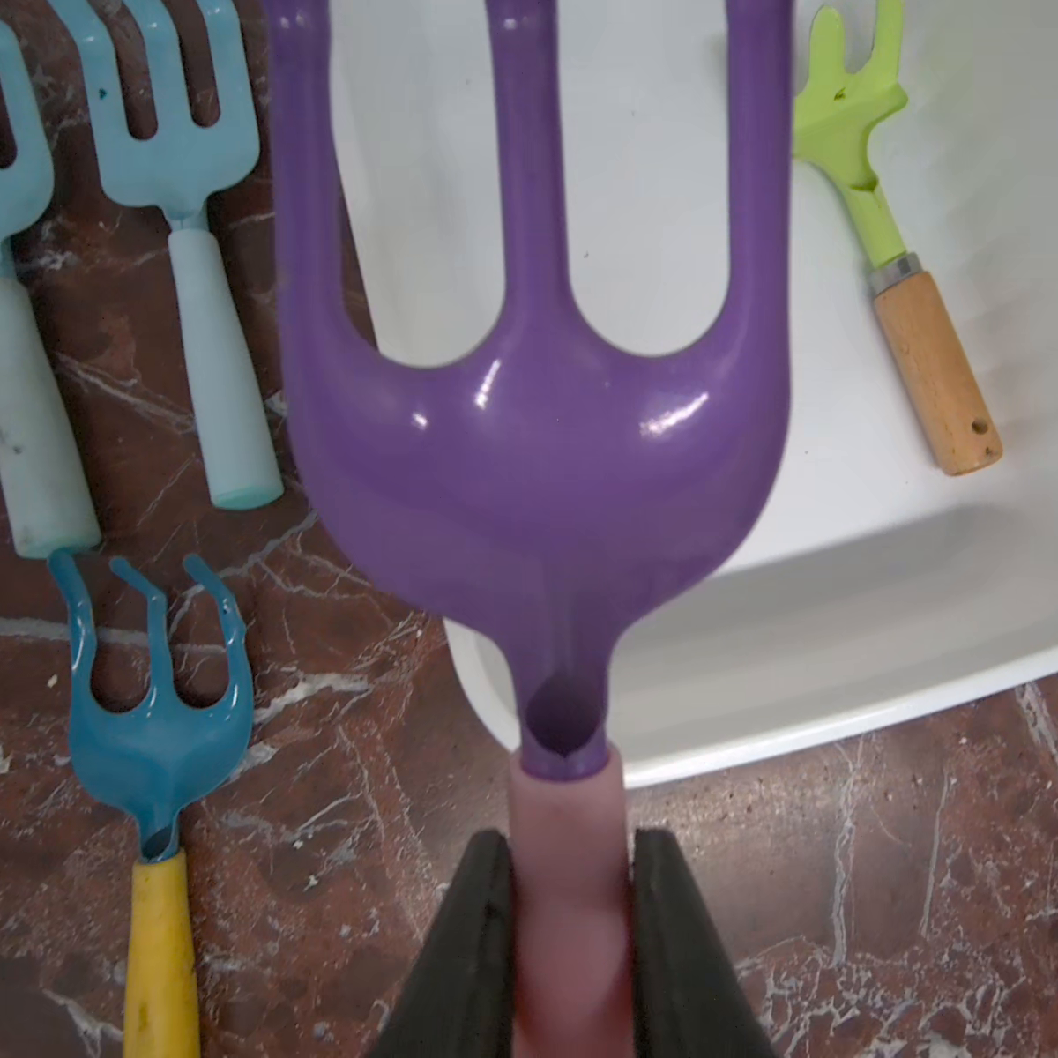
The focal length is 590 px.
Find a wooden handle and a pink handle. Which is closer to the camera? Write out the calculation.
Wooden handle: at (957, 424), depth ≈ 24.2 cm
Pink handle: at (563, 817), depth ≈ 7.9 cm
Depths: 7.9 < 24.2
Closer to the camera: pink handle
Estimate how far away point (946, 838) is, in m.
0.261
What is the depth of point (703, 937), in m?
0.070
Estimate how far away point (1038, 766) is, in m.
0.265
